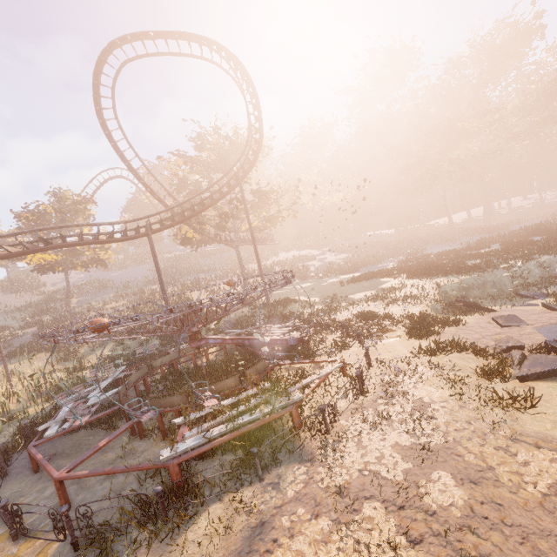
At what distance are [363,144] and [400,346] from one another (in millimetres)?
59103

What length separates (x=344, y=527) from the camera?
15.3 feet

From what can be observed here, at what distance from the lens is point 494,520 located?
4.37 m

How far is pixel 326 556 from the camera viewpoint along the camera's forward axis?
168 inches

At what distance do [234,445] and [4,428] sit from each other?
1360 cm

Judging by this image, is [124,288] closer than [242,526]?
No

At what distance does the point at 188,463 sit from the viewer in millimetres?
7090

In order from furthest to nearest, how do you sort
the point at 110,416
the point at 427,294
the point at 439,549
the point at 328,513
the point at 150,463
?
the point at 427,294 > the point at 110,416 > the point at 150,463 > the point at 328,513 > the point at 439,549

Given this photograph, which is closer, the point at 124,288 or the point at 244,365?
the point at 244,365

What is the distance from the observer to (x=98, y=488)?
7.40 metres

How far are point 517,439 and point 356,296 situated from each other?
17.1 m

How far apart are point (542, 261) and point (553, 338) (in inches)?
461

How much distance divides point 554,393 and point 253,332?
12.7 m

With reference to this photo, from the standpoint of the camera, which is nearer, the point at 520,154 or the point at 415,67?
the point at 415,67

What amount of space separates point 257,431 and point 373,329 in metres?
8.38

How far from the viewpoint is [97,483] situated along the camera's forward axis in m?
7.61

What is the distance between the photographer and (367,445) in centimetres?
637

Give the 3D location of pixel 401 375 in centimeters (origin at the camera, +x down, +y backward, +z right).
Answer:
(316, -908, 401)

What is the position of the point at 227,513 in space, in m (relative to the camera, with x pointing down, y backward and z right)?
(4.63, -5.48, -1.00)

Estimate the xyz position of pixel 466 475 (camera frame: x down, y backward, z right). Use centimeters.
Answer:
(362, -512, 346)

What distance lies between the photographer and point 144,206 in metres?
72.5

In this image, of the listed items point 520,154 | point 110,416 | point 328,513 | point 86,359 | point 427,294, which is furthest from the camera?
point 520,154

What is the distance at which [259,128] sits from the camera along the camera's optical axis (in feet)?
73.3
